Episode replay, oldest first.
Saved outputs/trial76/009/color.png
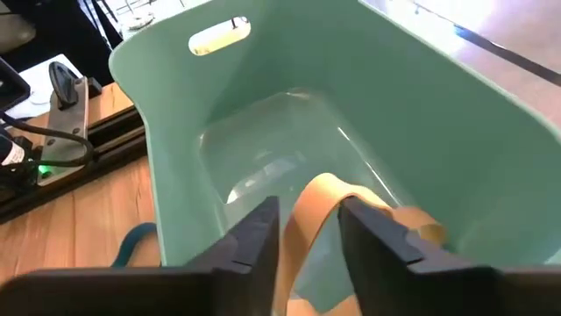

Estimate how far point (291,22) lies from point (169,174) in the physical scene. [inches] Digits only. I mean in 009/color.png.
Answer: 6.9
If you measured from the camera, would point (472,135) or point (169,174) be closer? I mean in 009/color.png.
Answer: point (472,135)
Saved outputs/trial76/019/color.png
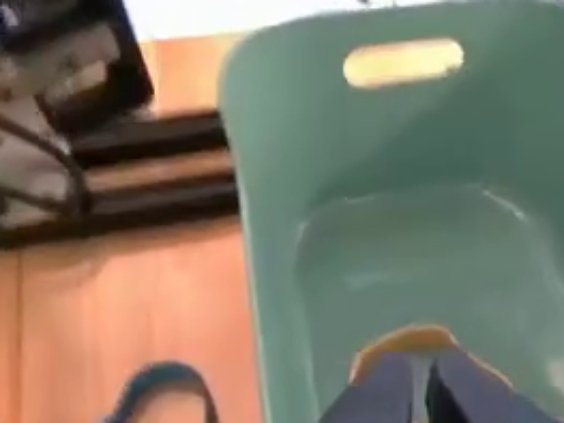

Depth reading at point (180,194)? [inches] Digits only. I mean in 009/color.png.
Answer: 8.6
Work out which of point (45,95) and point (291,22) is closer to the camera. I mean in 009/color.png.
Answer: point (291,22)
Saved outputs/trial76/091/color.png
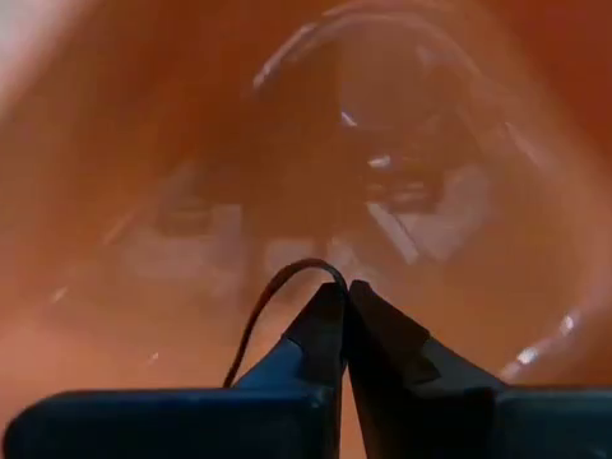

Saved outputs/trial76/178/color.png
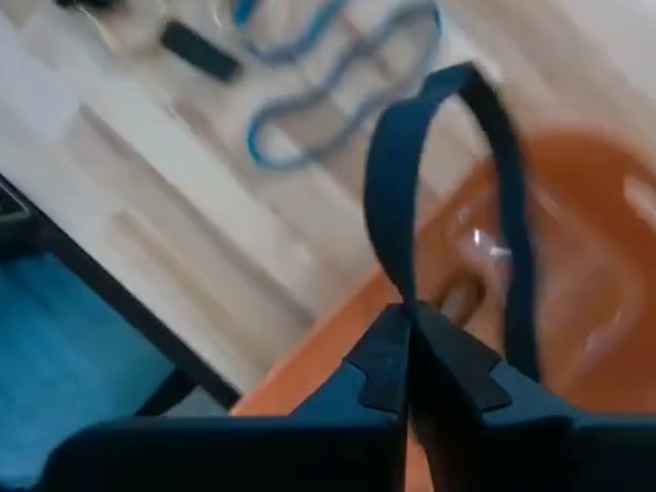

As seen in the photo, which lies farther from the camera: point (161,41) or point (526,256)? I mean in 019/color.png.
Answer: point (161,41)
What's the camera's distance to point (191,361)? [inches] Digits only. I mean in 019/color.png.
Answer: 13.6
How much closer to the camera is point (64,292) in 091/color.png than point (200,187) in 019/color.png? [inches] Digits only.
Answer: 10.6
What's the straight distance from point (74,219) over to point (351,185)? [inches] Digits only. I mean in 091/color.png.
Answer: 3.4
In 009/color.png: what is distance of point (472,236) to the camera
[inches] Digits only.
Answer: 6.1
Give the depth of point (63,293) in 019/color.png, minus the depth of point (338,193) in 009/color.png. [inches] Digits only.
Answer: 10.9
